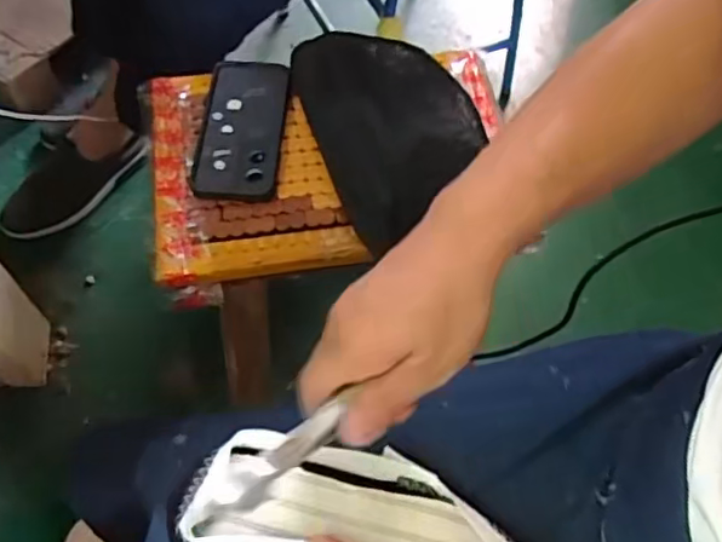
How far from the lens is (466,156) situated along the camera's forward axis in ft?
2.063

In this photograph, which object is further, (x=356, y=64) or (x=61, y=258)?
(x=61, y=258)

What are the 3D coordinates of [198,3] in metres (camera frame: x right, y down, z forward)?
(-0.207, -0.341, 0.887)

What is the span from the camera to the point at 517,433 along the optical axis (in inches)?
17.58

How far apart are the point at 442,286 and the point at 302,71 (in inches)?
16.93

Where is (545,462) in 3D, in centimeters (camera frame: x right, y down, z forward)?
(11.6, 12.0, 43.7)

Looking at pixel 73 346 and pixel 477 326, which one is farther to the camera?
pixel 73 346

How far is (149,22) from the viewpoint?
91.7 cm

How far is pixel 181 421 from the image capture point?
0.540 m

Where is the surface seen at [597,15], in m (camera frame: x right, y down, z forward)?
(0.556, -0.601, 1.639)

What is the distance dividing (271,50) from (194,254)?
3.184 ft

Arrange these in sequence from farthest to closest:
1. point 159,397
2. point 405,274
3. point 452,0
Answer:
point 452,0 → point 159,397 → point 405,274

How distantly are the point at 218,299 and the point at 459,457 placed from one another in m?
0.289

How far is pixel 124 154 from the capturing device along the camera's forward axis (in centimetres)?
118.6

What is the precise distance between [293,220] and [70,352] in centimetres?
60.6

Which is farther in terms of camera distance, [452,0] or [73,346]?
[452,0]

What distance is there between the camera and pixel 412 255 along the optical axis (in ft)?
1.176

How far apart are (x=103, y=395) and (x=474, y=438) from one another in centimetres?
73.7

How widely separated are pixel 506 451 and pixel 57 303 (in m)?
0.887

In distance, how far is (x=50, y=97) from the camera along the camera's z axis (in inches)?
52.81

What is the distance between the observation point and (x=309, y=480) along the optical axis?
1.372ft

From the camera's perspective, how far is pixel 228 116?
0.689 meters

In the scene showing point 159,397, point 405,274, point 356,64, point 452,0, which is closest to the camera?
point 405,274
